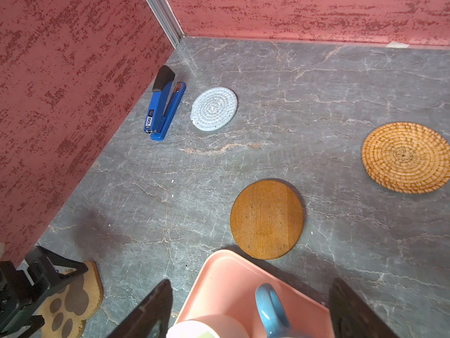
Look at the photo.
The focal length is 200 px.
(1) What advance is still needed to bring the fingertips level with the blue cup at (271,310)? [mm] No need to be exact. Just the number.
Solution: 48
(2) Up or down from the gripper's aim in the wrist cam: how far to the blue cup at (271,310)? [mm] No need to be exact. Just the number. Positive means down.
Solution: 91
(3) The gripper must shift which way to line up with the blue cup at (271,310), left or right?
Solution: right
